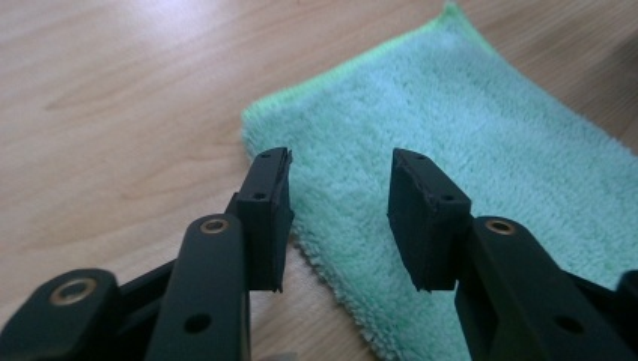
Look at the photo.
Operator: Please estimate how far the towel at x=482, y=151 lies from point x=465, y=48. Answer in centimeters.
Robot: Just about 6.3 centimeters.
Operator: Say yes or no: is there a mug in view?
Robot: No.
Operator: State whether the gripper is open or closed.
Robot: It is open.
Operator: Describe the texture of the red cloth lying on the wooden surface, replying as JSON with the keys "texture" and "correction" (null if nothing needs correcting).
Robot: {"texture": "fluffy", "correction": "The cloth is light blue-green, not red."}
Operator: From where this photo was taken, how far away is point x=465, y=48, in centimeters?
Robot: It's about 15.8 centimeters away.
